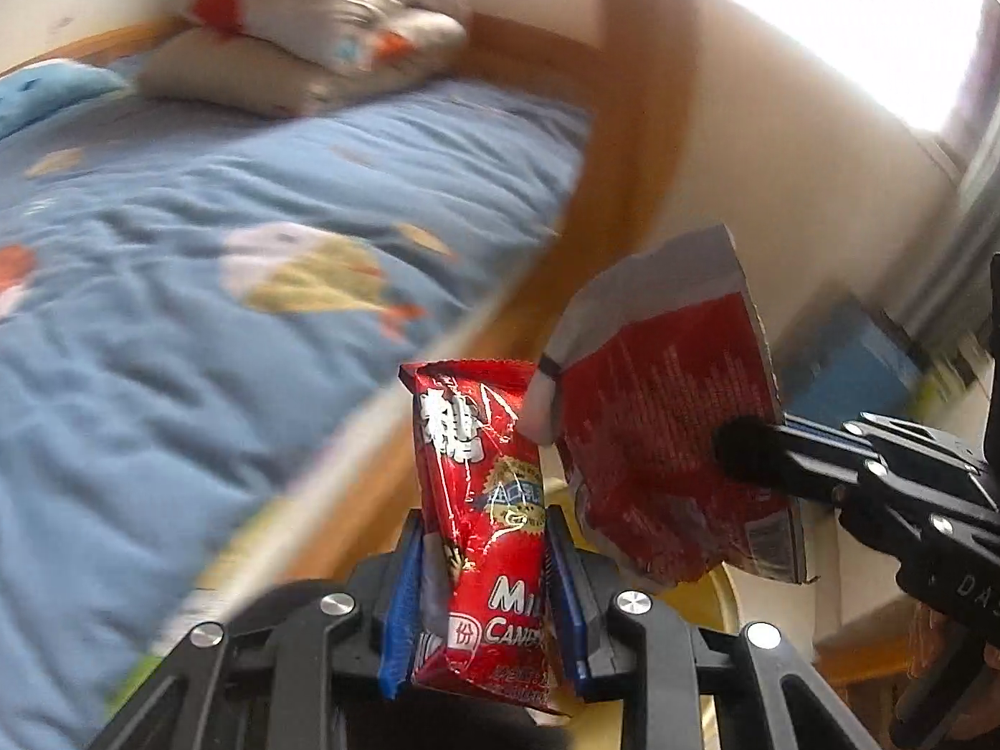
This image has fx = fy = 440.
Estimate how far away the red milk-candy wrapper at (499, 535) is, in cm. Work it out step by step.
True size: about 3.1 cm
Edges: (422, 538), (545, 534)
Size in pixels = sqrt((545 - 422)^2 + (538 - 534)^2) = 123 px
Depth = focal length * true size / size in pixels = 440 * 3.1 / 123 = 11.1 cm
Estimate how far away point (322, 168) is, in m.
0.37
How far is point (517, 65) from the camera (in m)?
0.72
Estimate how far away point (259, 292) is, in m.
0.26
